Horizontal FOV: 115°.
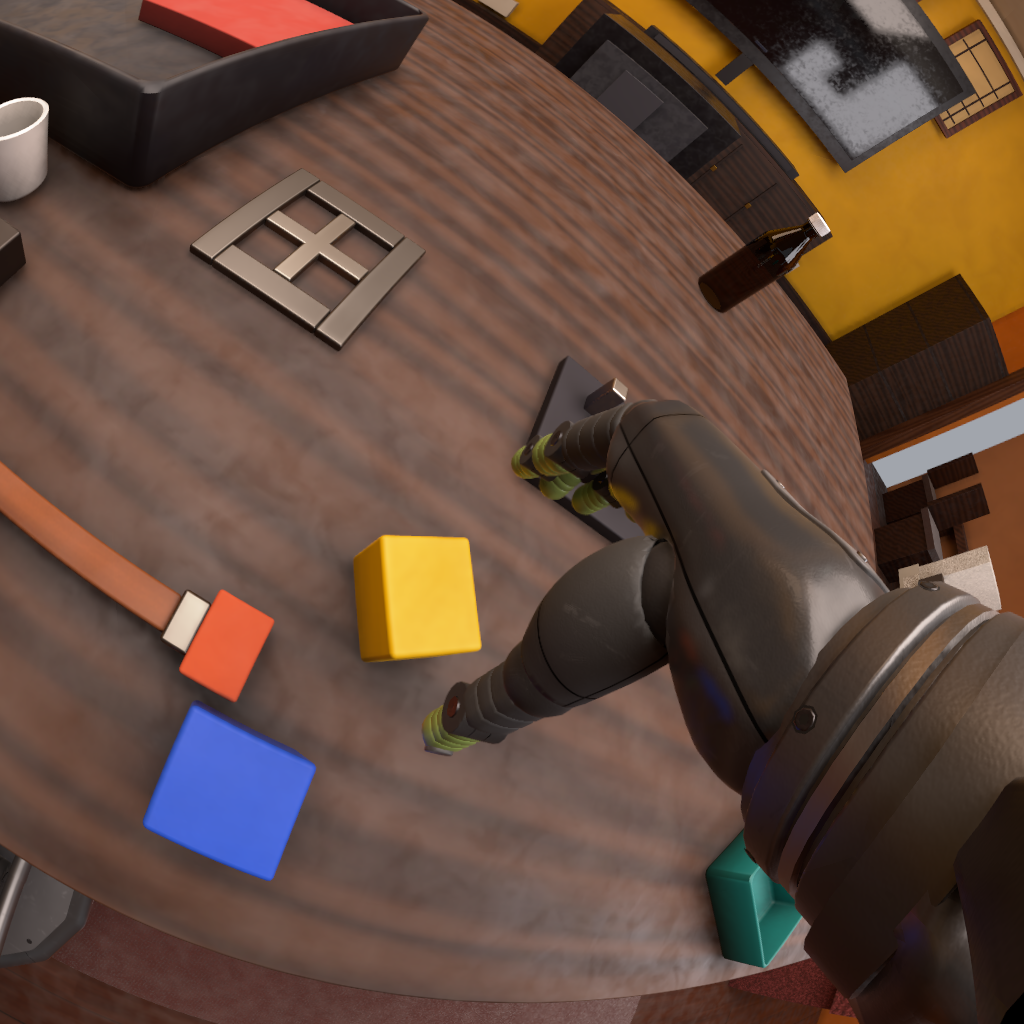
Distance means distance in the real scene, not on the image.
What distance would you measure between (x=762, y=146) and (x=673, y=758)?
3486 millimetres

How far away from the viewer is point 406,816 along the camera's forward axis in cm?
24.5

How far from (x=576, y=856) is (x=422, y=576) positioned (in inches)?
9.01

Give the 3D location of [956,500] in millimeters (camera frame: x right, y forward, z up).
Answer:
(3198, 2681, 83)

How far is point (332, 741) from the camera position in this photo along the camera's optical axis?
0.781 feet

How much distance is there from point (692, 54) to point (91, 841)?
4111 millimetres

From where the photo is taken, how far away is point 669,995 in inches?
41.31

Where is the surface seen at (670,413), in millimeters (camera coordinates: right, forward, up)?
(41, 125, 25)

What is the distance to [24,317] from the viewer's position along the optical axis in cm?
18.8

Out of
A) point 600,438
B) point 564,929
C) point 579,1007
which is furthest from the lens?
point 579,1007

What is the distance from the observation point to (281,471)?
0.877 feet

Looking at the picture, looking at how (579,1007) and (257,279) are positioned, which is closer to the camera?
(257,279)

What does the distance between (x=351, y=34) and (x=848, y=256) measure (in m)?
4.216

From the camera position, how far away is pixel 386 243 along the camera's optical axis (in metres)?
0.353

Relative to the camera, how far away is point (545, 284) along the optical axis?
1.508ft

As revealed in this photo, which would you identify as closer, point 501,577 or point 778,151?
point 501,577

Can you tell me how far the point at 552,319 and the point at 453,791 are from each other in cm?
39.3

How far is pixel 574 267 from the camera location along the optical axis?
50.0 cm

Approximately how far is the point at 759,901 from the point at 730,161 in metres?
3.540

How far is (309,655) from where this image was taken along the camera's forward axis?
247mm

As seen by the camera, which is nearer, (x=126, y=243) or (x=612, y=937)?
(x=126, y=243)

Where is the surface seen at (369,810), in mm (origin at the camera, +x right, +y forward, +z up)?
(-77, 235, -161)

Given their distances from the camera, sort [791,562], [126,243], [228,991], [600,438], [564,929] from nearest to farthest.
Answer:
[791,562] < [600,438] < [126,243] < [564,929] < [228,991]
